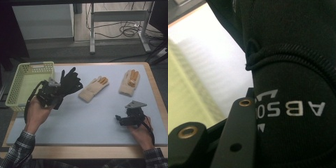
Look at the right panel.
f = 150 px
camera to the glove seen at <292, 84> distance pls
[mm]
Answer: 62 mm.
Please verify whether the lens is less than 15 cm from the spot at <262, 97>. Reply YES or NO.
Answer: YES.
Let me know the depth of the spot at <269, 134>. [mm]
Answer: 63 mm.
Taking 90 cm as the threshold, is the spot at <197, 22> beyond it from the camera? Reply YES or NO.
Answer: NO.
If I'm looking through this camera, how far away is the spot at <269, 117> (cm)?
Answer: 6.5 cm.
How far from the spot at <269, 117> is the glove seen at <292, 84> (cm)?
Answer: 1.7 cm.
